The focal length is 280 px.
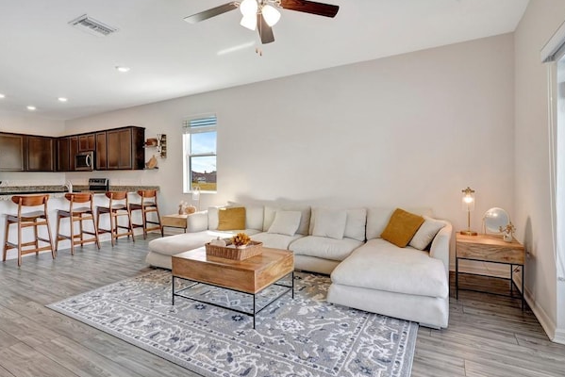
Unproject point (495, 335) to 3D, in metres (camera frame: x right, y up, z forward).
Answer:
(1.64, -1.13, 2.15)

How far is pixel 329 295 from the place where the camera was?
2647 millimetres

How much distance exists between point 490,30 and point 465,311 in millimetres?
3000

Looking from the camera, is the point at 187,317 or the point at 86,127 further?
the point at 86,127

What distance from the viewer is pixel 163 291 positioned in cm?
300

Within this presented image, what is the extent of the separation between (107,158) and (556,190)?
302 inches

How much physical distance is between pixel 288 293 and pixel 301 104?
9.42ft

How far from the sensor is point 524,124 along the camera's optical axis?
2.82m

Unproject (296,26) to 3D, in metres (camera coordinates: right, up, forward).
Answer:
(0.15, 1.71, 3.04)

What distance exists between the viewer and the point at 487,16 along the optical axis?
2.88m

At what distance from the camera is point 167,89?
17.0ft

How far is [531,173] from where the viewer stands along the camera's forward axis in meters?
2.61

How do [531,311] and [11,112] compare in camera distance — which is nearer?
[531,311]

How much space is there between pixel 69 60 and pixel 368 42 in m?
3.93

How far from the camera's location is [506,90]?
127 inches

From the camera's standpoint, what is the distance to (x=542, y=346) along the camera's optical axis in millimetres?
1988

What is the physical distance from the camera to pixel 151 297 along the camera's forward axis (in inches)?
113

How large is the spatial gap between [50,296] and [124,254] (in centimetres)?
163

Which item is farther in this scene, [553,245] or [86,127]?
[86,127]

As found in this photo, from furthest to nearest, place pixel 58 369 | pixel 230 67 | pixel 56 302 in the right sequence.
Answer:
1. pixel 230 67
2. pixel 56 302
3. pixel 58 369

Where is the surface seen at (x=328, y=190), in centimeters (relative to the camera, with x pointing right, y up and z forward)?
(70, -4, 430)

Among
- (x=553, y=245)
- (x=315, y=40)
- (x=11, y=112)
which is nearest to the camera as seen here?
(x=553, y=245)

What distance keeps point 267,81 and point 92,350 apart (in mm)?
4168
